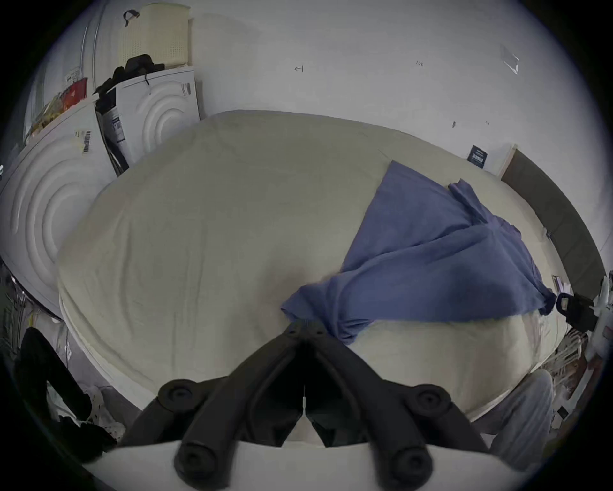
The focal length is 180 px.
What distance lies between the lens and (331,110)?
849 millimetres

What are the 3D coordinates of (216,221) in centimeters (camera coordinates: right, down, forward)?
(-13.3, -3.7, 24.6)

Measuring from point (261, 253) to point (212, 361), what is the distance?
138 mm

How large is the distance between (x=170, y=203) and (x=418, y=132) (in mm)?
1260

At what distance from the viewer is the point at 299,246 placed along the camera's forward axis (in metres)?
0.229

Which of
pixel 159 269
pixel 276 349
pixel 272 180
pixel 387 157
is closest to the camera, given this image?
pixel 276 349

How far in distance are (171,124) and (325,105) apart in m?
0.839

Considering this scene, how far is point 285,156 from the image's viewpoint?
1.249ft

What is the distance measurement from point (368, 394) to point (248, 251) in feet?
0.664

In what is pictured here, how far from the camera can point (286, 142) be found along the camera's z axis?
446mm

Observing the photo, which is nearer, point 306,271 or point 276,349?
point 276,349

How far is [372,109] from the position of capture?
80.1 centimetres

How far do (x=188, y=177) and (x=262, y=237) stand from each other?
9.94 inches

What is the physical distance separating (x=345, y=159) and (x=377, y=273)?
1.010ft

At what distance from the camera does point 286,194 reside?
0.291 meters

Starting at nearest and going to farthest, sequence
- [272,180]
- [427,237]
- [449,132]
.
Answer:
[427,237], [272,180], [449,132]

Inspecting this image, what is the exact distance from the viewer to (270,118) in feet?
2.198

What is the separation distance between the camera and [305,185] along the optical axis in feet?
1.014

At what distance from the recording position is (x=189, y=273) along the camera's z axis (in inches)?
7.66

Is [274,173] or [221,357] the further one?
[274,173]

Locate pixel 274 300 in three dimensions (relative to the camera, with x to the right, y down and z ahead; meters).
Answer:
(-0.035, 0.057, 0.186)

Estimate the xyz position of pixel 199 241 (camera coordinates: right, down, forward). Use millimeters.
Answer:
(-150, -7, 224)

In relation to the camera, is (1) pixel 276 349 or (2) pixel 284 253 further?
(2) pixel 284 253
